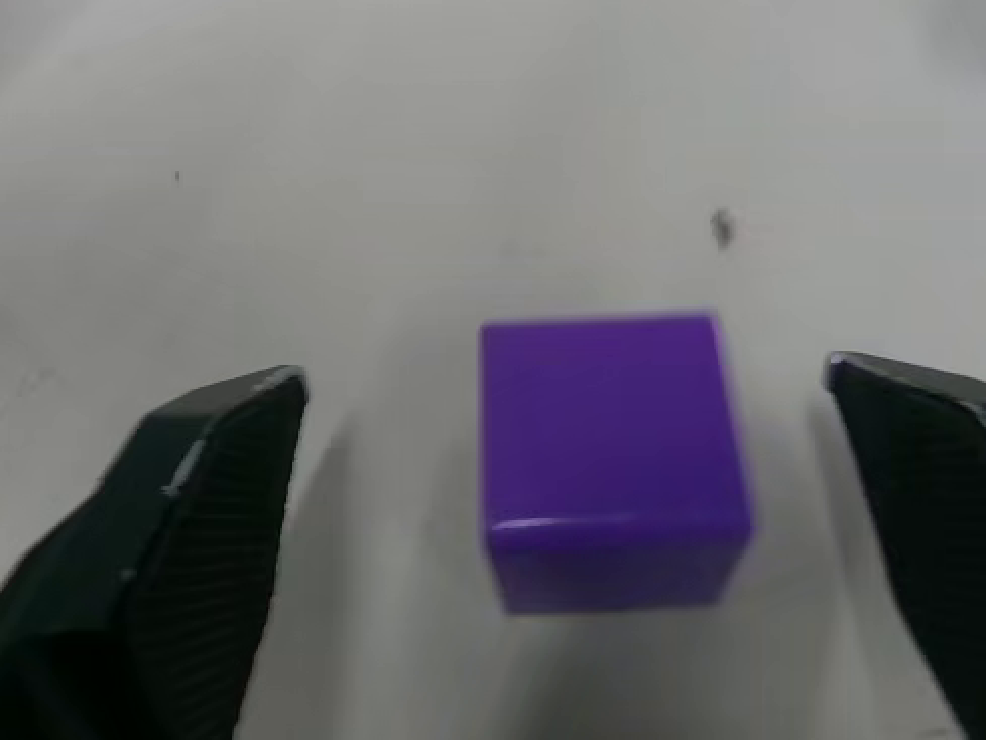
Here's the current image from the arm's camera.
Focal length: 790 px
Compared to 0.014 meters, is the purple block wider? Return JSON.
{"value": true}
